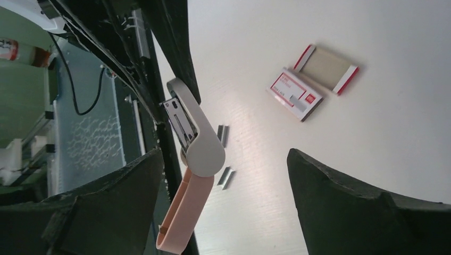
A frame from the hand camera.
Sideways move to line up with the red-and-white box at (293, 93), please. right 8.8 centimetres
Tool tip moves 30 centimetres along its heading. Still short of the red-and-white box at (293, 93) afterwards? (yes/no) no
